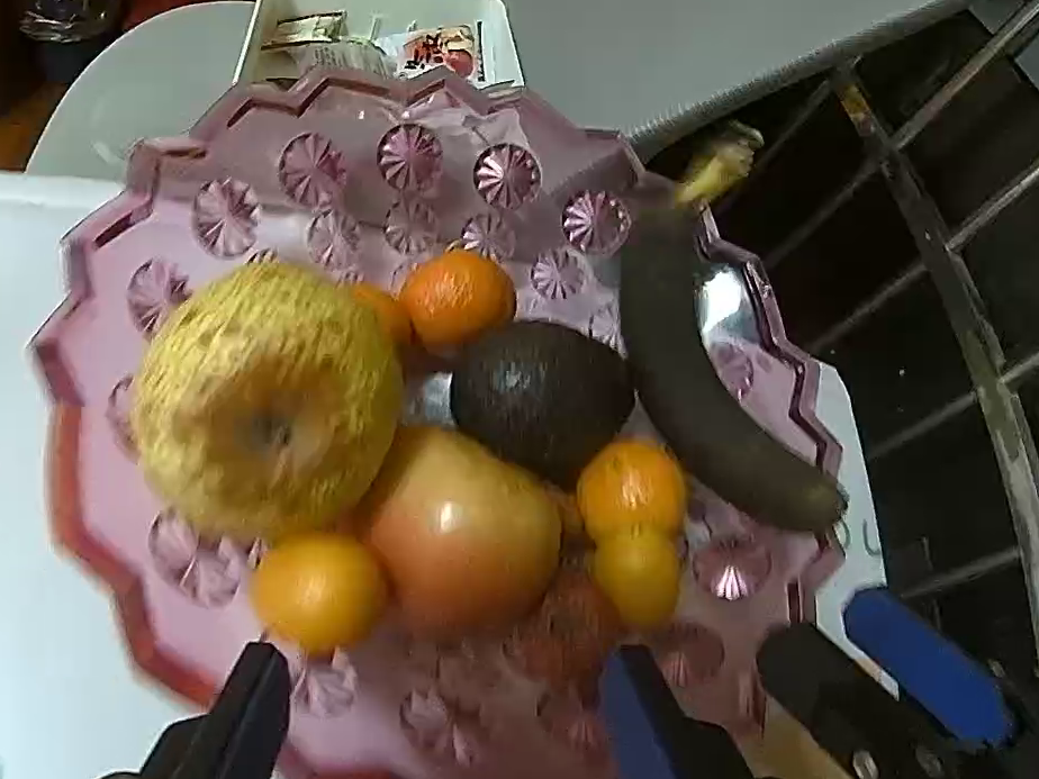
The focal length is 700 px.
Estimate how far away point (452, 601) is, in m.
0.186
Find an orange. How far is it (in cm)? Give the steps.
Position in the image: (318, 594)
Endpoints: (274, 546), (365, 637)
Apparent size = √((365 - 274)² + (637 - 546)²) = 129 px
Actual size ≈ 3.3 cm
Distance = focal length · actual size / apparent size = 700 · 3.3 / 129 = 17.9 cm
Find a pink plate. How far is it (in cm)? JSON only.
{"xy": [328, 173], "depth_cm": 24.9}
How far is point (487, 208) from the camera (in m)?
0.281
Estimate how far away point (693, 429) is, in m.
0.239
